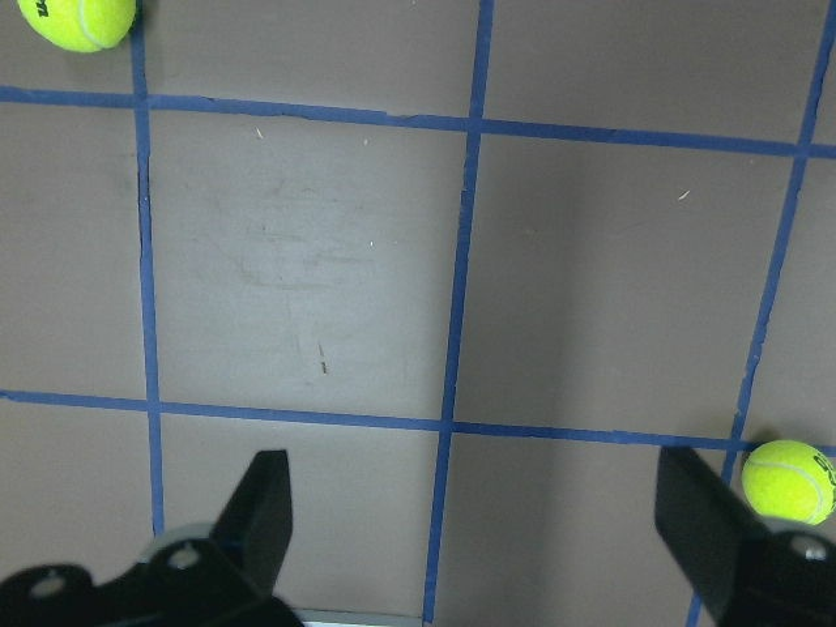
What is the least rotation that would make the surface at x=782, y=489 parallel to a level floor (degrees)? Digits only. 44
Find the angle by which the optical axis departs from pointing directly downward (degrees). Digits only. 16
